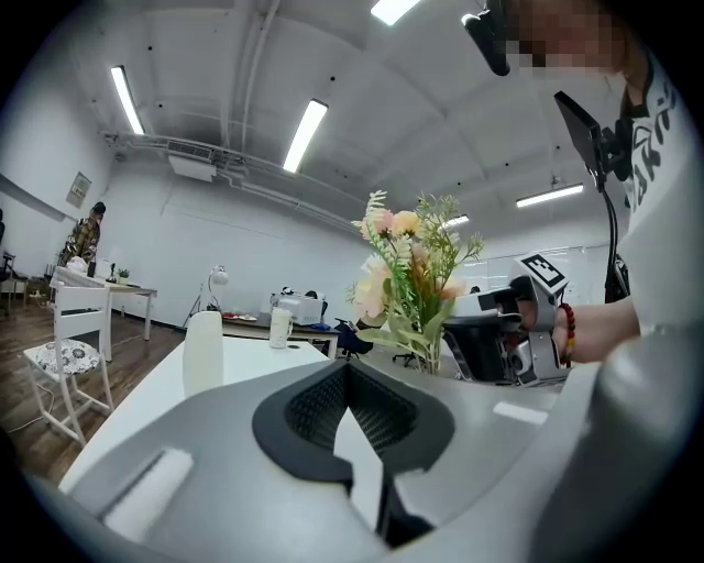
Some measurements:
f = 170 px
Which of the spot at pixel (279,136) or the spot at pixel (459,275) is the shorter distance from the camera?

The spot at pixel (279,136).

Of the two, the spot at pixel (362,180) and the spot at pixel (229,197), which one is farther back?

The spot at pixel (362,180).

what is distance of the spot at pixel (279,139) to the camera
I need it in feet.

7.2 ft.

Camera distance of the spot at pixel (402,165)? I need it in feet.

9.5 ft.

